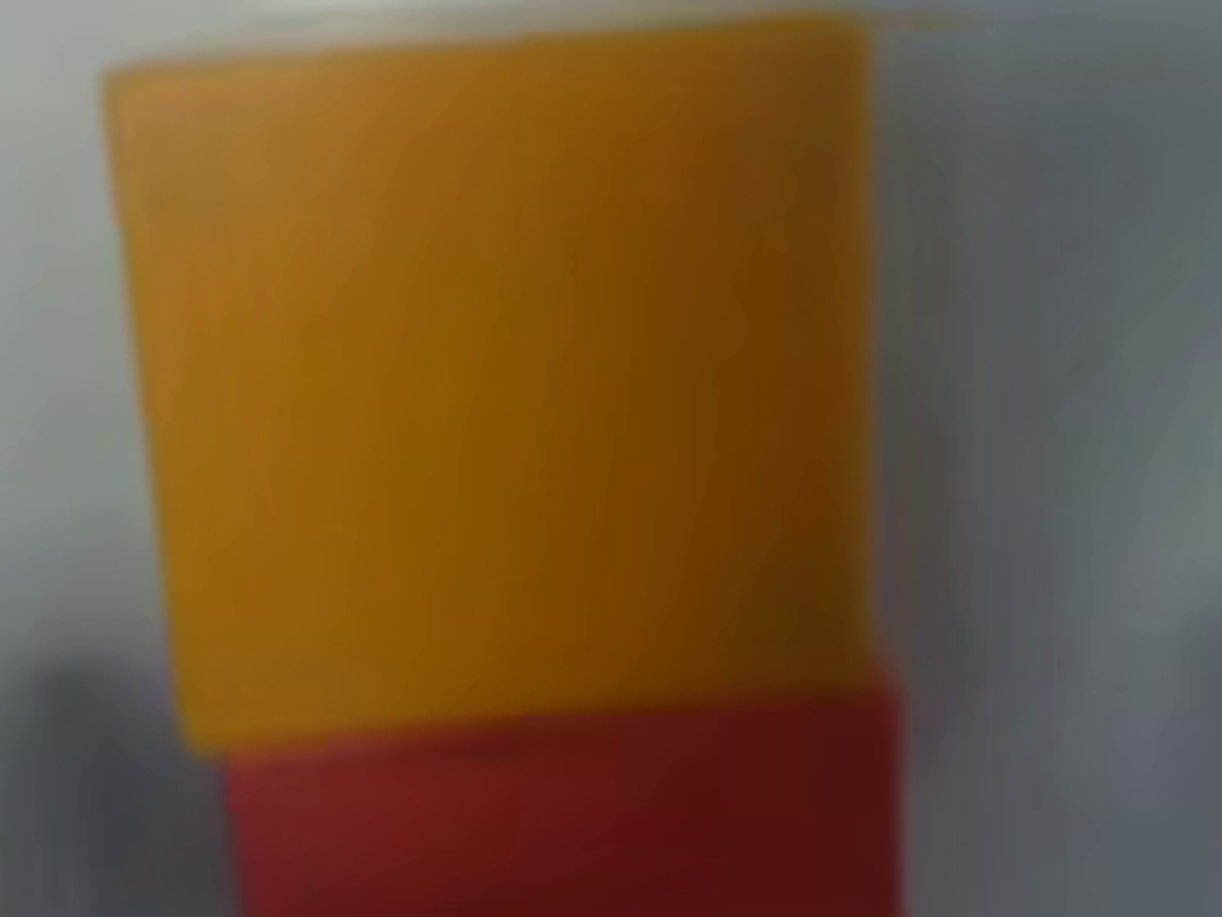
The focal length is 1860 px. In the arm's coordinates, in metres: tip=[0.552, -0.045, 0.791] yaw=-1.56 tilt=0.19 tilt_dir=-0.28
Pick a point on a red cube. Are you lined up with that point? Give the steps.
Red cube: pixel (572, 894)
Spot straight below the gripper: (567, 839)
Offset right in the image ≈ 0.000 m
Offset up in the image ≈ -0.001 m
Image right, in the arm's axes = (cos(yaw), sin(yaw)) = (cos(-1.56), sin(-1.56)) = (0.011, -1.000)
Image up, in the arm's axes = (-sin(yaw), cos(yaw)) = (1.000, 0.011)
Move = offset right · image right + offset up · image up = 0.000 · (0.011, -1.000) + (-0.001) · (1.000, 0.011) = (-0.001, 0.000) m
Target = tip + move = (0.552, -0.045) + (-0.001, 0.000) = (0.551, -0.045) m
Length of the move = √((-0.001)² + 0.000²) = 0.001 m
Lined up (within 0.02 m)? 0.001 < 0.02, so yes
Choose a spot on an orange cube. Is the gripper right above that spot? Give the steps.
Orange cube: pixel (508, 374)
Spot straight below the gripper: (567, 839)
Offset right in the image ≈ -0.005 m
Offset up in the image ≈ 0.032 m
Image right, in the arm's axes = (cos(yaw), sin(yaw)) = (cos(-1.56), sin(-1.56)) = (0.011, -1.000)
Image up, in the arm's axes = (-sin(yaw), cos(yaw)) = (1.000, 0.011)
Move = offset right · image right + offset up · image up = -0.005 · (0.011, -1.000) + 0.032 · (1.000, 0.011) = (0.032, 0.005) m
Target = tip + move = (0.552, -0.045) + (0.032, 0.005) = (0.584, -0.040) m
Length of the move = √(0.032² + 0.005²) = 0.032 m
Lined up (within 0.02 m)? 0.032 ≥ 0.02, so no
